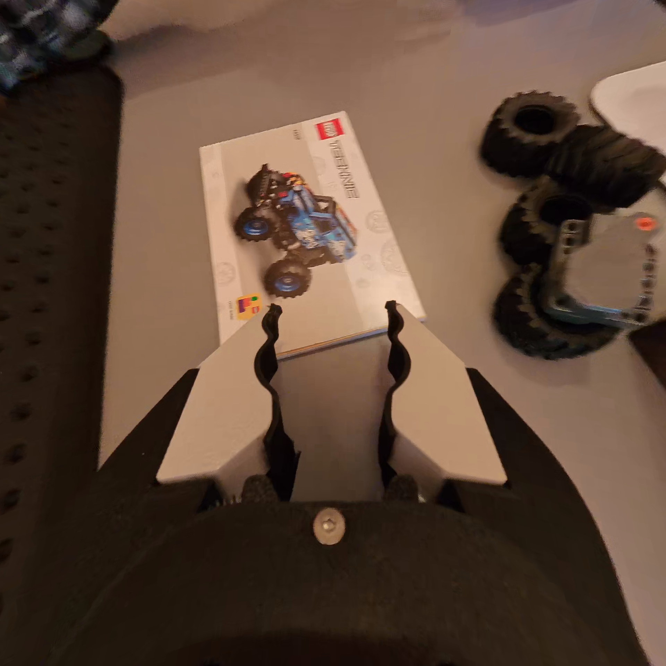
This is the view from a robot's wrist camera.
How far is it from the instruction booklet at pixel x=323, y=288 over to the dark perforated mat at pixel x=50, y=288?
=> About 17.5 centimetres
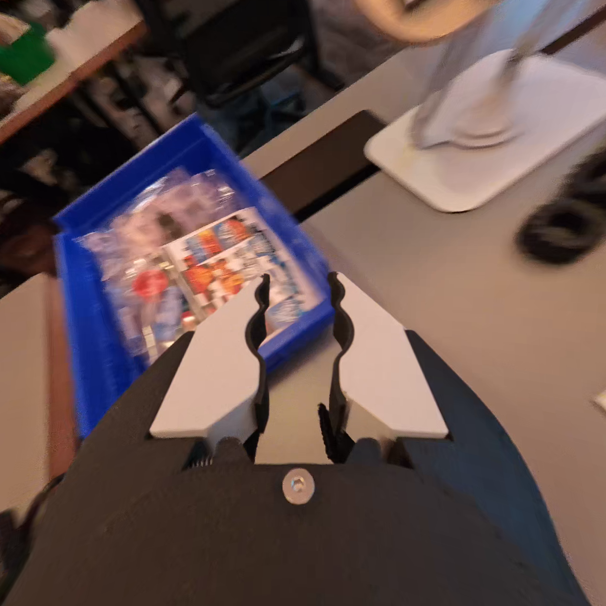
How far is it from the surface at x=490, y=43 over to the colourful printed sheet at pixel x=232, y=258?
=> About 45.8 centimetres
